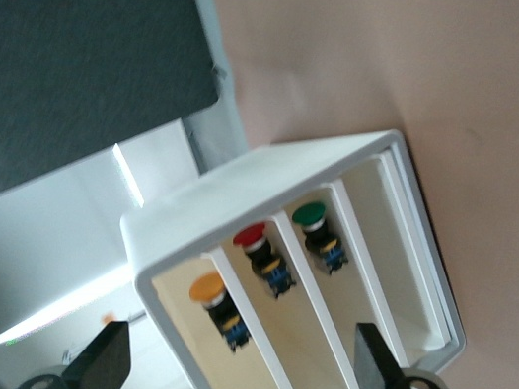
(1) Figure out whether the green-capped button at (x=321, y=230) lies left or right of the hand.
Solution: right
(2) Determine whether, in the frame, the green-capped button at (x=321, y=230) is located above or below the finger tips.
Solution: above
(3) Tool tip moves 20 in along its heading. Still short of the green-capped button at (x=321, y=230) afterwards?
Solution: no
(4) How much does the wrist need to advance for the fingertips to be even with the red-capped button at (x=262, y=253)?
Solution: 9.4 in
